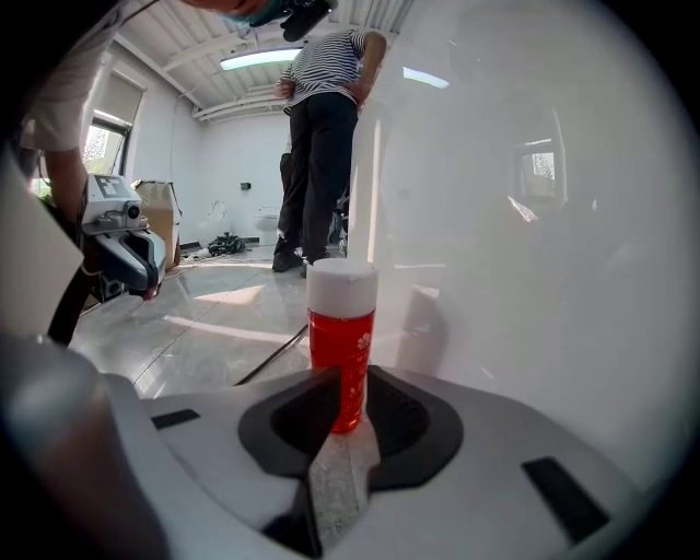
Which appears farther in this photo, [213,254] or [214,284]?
[213,254]

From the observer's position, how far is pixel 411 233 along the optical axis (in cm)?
17.2

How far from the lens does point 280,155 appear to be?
8.069ft

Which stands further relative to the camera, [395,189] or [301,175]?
[301,175]

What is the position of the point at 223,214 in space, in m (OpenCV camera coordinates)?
(-2.286, -1.213, 2.348)

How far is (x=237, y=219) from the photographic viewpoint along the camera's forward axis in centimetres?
268.7

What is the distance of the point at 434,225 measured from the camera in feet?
0.441

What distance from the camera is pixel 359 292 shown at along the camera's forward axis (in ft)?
0.359

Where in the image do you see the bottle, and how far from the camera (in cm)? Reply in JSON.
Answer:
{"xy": [342, 339], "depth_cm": 11.7}

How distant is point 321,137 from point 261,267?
0.845 metres

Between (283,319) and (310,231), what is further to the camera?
(310,231)

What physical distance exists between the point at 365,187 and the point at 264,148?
3.498 metres

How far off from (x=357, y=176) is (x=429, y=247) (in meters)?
0.377

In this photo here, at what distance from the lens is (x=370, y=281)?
11.2cm

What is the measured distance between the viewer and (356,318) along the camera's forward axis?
11.5cm

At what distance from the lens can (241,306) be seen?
0.489 metres

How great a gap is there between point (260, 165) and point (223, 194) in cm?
90.1

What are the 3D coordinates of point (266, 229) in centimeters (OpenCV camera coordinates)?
(-132.4, -83.0, 228.0)
